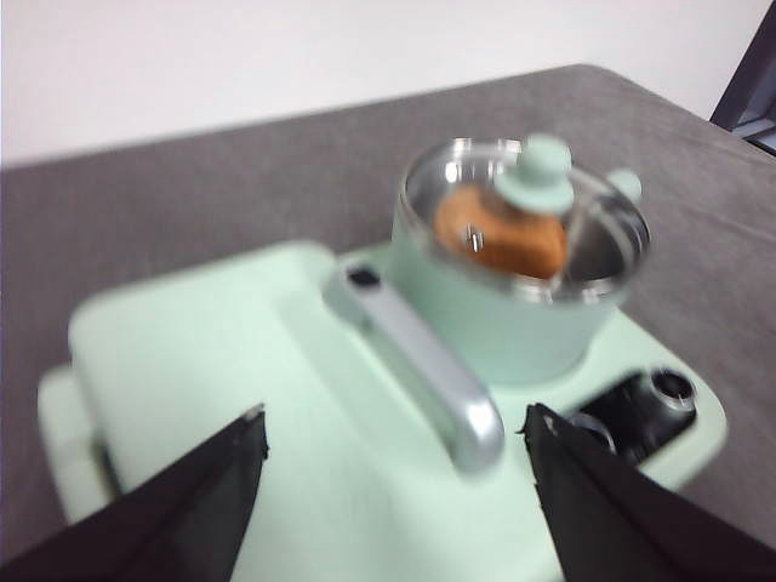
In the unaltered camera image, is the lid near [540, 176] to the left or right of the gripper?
Right.
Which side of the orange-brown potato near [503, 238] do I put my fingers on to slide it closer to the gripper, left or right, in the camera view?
Right.
